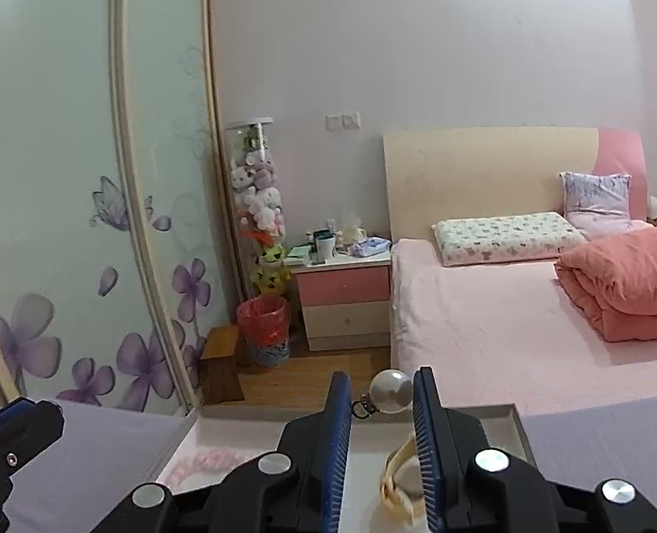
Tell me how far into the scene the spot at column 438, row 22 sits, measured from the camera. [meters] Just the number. 1.875
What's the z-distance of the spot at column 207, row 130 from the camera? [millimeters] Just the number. 2089
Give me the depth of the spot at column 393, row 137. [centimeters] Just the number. 204.6
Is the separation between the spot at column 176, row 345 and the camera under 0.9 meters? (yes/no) no
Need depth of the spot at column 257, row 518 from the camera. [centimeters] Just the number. 6.4
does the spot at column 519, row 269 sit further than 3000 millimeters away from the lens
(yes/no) no
